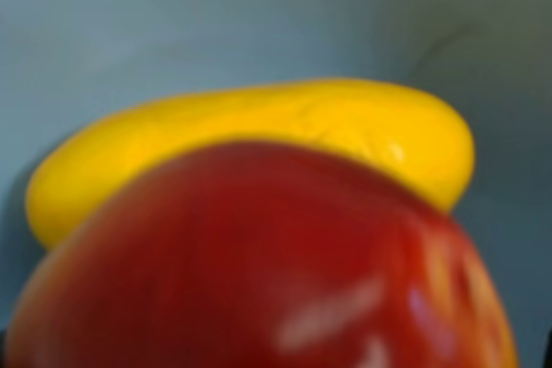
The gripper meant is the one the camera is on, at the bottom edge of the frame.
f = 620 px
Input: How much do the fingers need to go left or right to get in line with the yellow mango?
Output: 2.8 cm right.
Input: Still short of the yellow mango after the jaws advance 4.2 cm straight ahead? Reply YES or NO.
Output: YES.
